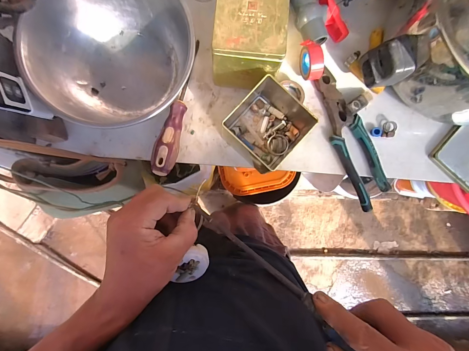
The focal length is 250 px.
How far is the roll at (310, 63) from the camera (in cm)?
35.9
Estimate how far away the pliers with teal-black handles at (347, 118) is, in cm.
36.9
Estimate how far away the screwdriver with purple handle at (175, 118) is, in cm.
35.4
